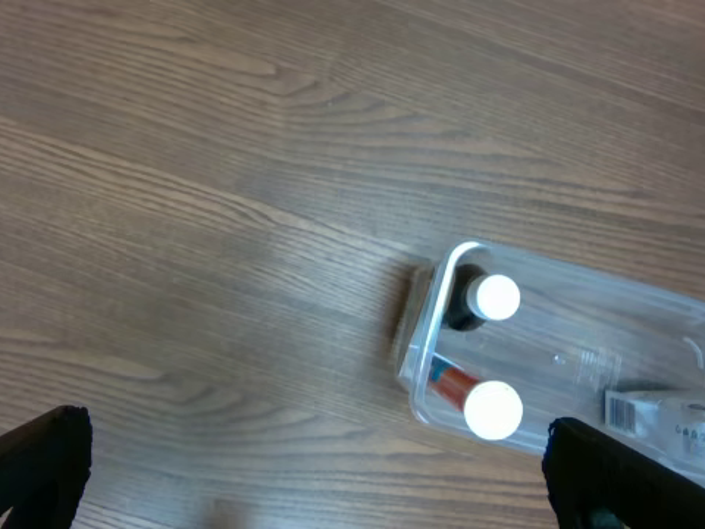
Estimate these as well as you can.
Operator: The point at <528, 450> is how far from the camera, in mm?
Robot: Approximately 436 millimeters.
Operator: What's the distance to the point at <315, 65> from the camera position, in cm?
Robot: Approximately 42 centimeters.
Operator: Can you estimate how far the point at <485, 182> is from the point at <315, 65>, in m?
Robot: Approximately 0.19 meters.
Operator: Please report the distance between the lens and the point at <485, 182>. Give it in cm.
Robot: Approximately 45 centimeters.
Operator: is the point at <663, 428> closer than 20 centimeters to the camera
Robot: No.
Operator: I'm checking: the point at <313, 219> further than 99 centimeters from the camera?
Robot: No.
